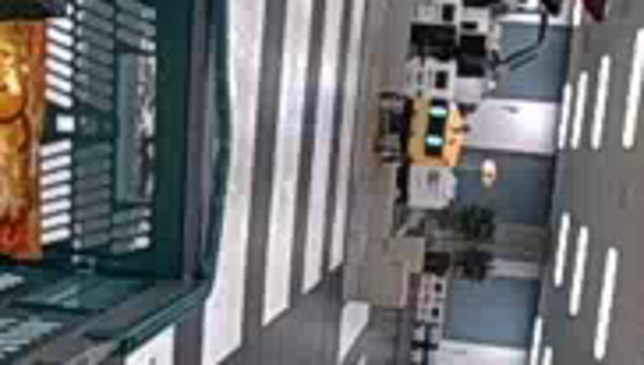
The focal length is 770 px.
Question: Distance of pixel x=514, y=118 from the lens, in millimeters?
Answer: 12879

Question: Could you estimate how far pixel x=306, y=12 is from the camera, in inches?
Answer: 174.5

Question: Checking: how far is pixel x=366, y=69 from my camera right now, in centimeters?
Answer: 655.6

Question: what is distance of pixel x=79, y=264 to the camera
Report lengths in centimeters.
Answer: 47.9

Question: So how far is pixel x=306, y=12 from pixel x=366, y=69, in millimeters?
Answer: 2173

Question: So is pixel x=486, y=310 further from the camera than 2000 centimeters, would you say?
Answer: no

